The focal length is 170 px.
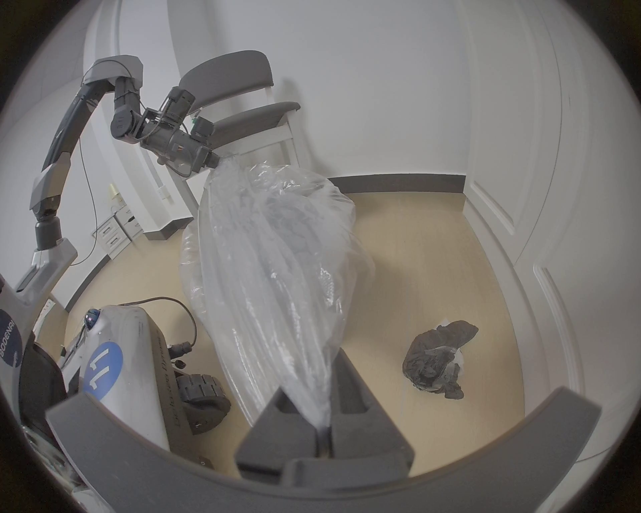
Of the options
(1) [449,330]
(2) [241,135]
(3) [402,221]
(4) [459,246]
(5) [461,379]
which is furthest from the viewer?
(3) [402,221]

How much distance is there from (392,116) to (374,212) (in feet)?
1.43

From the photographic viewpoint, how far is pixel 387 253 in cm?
50.3

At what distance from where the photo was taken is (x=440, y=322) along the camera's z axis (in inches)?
12.36

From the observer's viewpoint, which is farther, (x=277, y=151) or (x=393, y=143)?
(x=277, y=151)

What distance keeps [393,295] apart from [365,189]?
64.2cm

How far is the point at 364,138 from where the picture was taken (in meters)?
0.68

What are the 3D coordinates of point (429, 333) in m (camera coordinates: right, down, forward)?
(0.153, 0.106, 0.205)

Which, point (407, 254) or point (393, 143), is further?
point (393, 143)

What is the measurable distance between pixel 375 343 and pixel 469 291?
0.28 m

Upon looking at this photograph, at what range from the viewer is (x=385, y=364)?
0.28m

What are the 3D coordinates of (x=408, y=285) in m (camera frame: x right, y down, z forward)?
(0.222, 0.069, 0.406)

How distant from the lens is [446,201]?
2.156 feet

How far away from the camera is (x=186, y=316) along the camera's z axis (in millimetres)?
476

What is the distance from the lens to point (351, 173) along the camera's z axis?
824 millimetres

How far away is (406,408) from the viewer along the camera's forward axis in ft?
0.71

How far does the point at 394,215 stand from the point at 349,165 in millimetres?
360

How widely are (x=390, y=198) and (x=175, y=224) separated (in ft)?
5.14

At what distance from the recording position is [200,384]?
0.21 metres

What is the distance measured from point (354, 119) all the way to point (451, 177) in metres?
0.53

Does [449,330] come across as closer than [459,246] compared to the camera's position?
Yes

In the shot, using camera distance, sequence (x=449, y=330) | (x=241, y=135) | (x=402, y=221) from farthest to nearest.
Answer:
(x=402, y=221) → (x=241, y=135) → (x=449, y=330)

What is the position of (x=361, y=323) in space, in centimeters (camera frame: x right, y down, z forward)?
(8.9, 14.5, 36.3)
